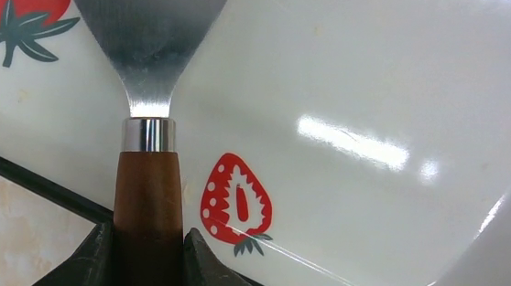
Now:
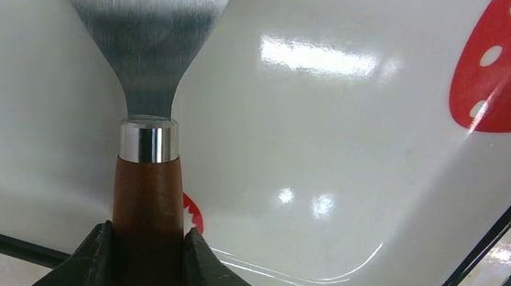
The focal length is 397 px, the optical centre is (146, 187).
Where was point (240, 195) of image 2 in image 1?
[313, 191]
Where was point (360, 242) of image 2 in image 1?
[427, 257]
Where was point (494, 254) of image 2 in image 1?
out of view
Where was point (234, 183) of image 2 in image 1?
[309, 178]
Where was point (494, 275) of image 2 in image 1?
out of view
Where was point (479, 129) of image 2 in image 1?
out of view
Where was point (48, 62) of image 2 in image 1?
hidden
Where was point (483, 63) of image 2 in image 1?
out of view
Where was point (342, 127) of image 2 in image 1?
[419, 135]
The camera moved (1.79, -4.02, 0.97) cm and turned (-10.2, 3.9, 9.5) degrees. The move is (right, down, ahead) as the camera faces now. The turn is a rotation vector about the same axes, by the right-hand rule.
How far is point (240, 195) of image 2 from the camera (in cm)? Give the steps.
In image 1: (313, 191)
Lens distortion: small
Without the rotation = (313, 191) rotated by (10.2, -3.9, -9.5) degrees = (278, 95)
Shift in y = 95 − 195 = -100 px
Pixels from centre = 95 − 187 = -92 px
Depth = (focal length × move down − pixels from centre × move ahead) ÷ shift = (397 × (-4.02) − (-92) × 0.97) ÷ (-100) = (-1595.94 − (-89.24)) ÷ (-100) = -1506.7 ÷ (-100) = 15.1 cm
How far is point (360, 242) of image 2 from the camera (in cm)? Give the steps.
In image 1: (427, 257)
Lens distortion: small
Without the rotation = (427, 257) rotated by (10.2, -3.9, -9.5) degrees = (389, 142)
Shift in y = 142 − 242 = -100 px
Pixels from centre = 142 − 187 = -45 px
Depth = (focal length × move down − pixels from centre × move ahead) ÷ shift = (397 × (-4.02) − (-45) × 0.97) ÷ (-100) = (-1595.94 − (-43.65)) ÷ (-100) = -1552.29 ÷ (-100) = 15.5 cm
